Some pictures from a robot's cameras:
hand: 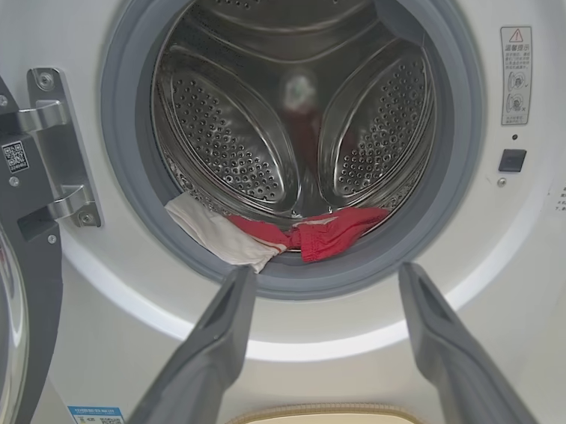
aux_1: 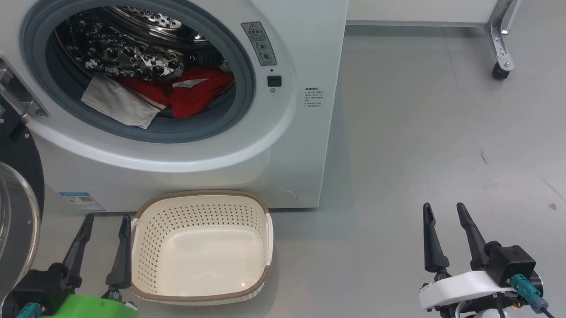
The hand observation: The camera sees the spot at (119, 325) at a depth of 39.8 centimetres.
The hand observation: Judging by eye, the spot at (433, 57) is 30.4 centimetres from the camera.
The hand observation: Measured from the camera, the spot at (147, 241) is 36.6 centimetres away.
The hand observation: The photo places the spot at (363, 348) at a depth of 40.2 centimetres.
